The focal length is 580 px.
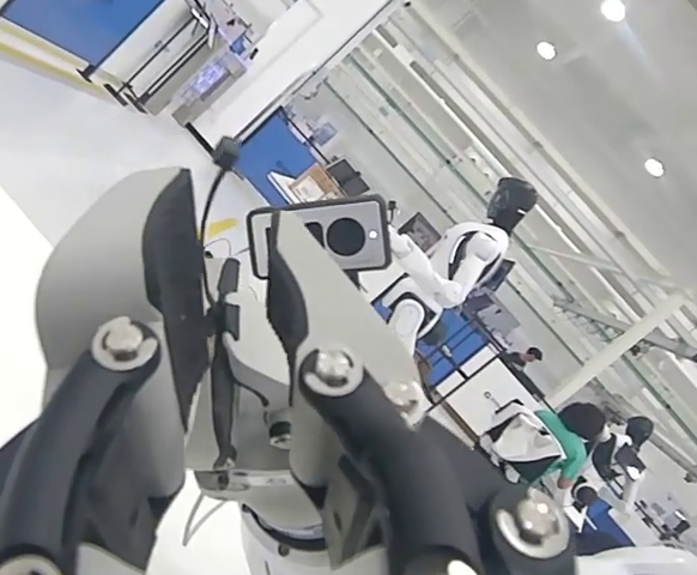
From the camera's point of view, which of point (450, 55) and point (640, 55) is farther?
point (450, 55)

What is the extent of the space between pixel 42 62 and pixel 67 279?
431.9 cm

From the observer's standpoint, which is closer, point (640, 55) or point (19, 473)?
point (19, 473)

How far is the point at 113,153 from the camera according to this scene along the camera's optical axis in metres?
3.62

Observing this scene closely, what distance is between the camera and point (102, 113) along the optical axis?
4.13 meters

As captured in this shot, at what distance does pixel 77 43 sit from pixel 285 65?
155.4cm

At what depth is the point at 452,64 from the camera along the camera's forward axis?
585.2 centimetres

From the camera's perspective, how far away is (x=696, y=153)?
5.10m

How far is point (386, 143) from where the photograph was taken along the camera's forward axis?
6195 millimetres

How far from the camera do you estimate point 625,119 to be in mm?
5322

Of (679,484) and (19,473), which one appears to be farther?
(679,484)

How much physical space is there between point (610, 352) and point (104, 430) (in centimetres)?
677.8

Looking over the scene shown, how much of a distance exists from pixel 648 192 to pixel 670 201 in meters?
0.20

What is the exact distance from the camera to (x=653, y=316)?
620.3 cm

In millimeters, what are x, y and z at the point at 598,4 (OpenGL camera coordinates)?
(1893, 2153, -4483)

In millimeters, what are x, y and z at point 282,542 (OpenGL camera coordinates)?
(-30, -114, -267)

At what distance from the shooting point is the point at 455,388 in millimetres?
4945
